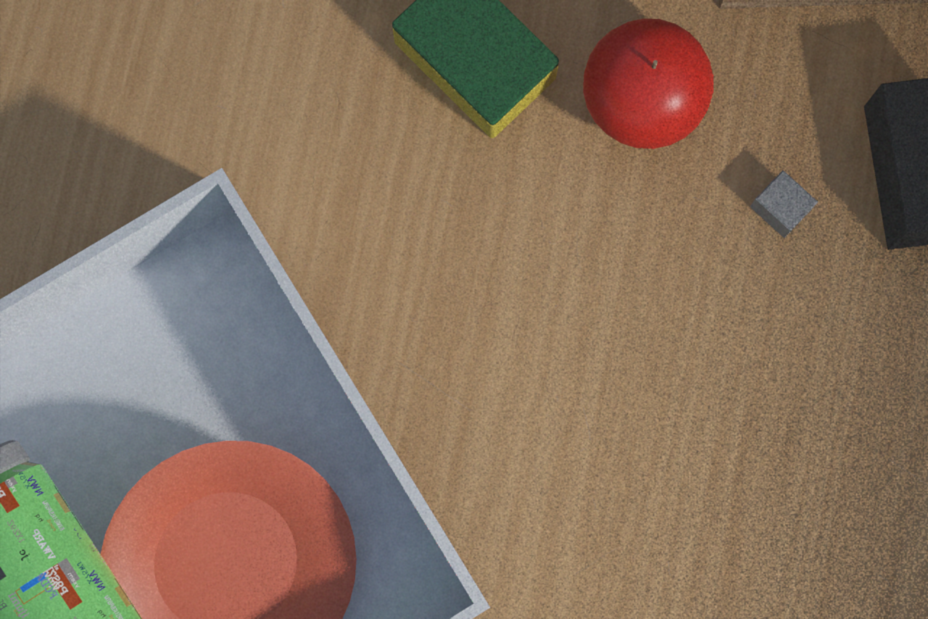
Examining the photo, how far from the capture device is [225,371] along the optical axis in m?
1.170

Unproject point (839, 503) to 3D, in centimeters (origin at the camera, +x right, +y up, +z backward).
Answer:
(22.9, -11.8, -115.9)

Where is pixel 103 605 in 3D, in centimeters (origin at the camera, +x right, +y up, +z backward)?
(-19.6, -16.1, -103.2)

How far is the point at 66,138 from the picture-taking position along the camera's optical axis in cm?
119.6

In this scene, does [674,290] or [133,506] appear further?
[674,290]

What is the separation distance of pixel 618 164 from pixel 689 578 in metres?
0.261

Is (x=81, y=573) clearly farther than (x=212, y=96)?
No

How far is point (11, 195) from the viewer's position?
1.191 meters

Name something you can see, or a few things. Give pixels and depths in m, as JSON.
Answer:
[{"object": "sponge", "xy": [477, 56], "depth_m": 1.164}]

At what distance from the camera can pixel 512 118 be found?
1.189m

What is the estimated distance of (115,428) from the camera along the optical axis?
3.819 ft

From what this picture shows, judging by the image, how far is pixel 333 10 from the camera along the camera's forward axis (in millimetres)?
1209

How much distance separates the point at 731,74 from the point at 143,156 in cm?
37.5

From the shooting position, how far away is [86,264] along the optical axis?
1.114m

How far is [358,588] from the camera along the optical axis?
1148 mm

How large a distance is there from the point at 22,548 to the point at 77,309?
0.203 m

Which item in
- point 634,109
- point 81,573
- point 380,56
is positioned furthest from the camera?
point 380,56

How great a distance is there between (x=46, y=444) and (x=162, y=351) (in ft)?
0.297
